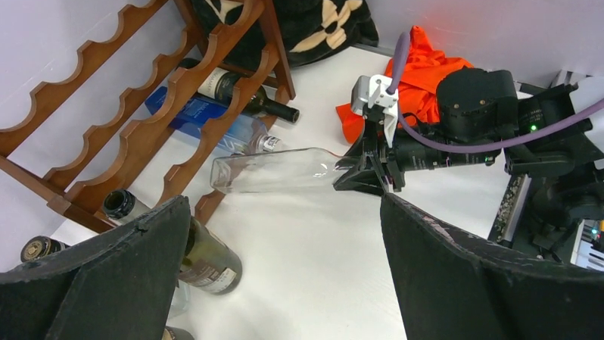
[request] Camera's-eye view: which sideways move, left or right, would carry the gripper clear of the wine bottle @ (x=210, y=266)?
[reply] right
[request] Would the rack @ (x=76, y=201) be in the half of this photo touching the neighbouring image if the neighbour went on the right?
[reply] no
